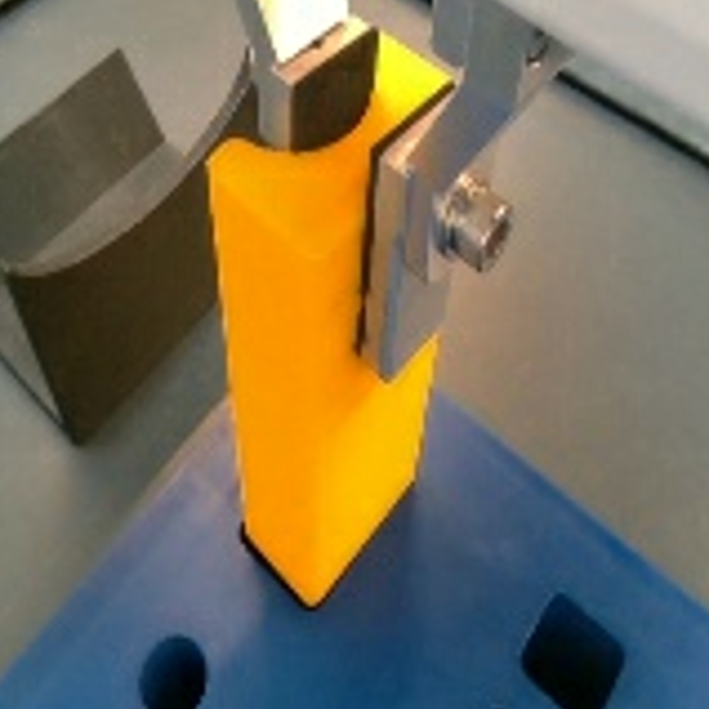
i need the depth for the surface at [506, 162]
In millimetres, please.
I'd estimate 365 mm.

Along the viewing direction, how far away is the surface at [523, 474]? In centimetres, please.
It's about 21.7 cm away.

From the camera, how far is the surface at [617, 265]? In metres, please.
That's 0.332 m.

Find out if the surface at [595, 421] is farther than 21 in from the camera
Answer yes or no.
No

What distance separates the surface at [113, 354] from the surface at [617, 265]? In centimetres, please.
Best guess: 22.6 cm.

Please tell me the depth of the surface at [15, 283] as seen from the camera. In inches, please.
It's roughly 8.8 in from the lens.

